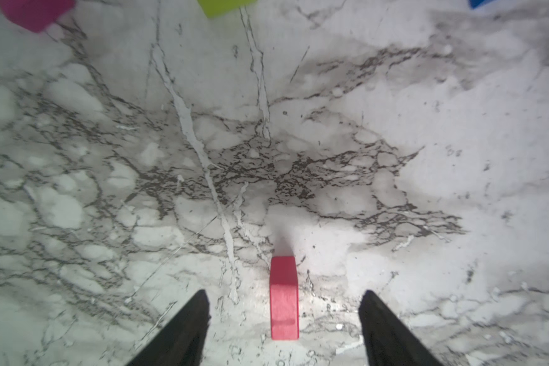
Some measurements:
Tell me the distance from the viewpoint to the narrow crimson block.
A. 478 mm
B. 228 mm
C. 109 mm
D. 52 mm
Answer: C.
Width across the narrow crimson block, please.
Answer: 14 mm
